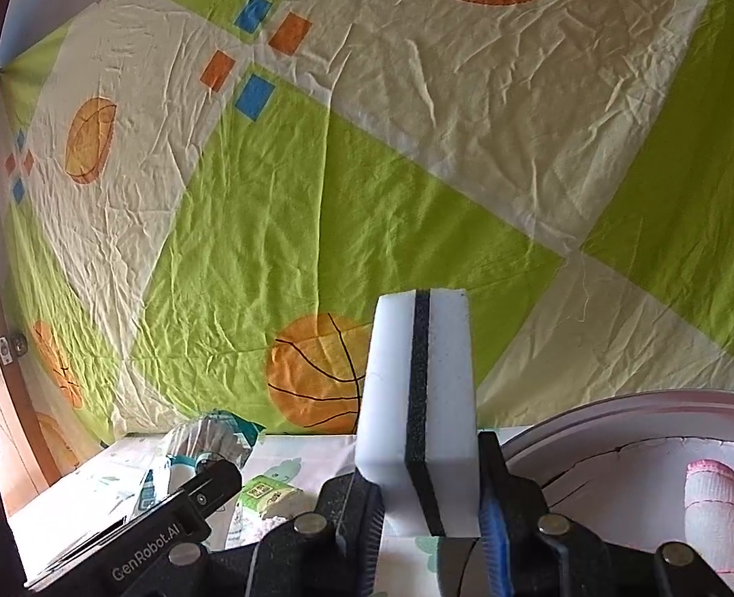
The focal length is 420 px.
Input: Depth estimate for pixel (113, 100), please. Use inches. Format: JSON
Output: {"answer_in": 17.2}
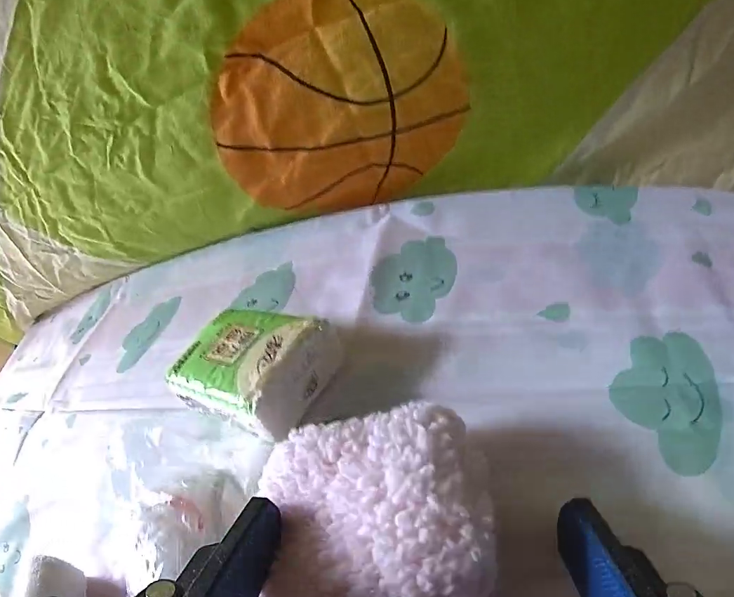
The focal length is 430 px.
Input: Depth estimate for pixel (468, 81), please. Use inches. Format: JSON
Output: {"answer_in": 8.0}
